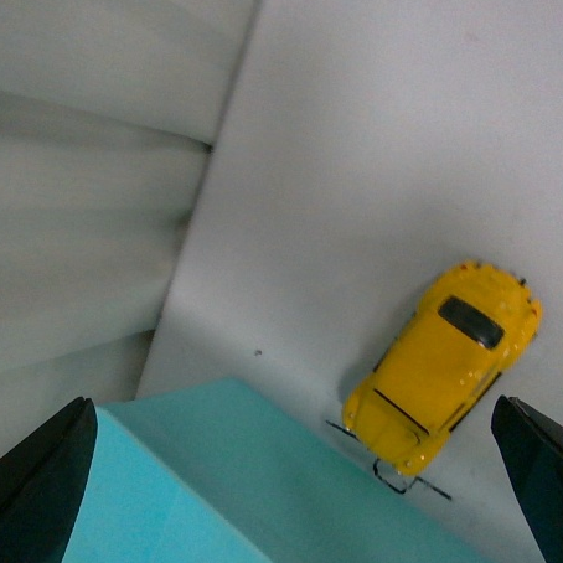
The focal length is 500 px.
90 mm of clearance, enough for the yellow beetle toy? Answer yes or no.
Yes

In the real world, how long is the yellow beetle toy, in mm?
Around 102 mm

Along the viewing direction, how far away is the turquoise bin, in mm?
Around 198 mm

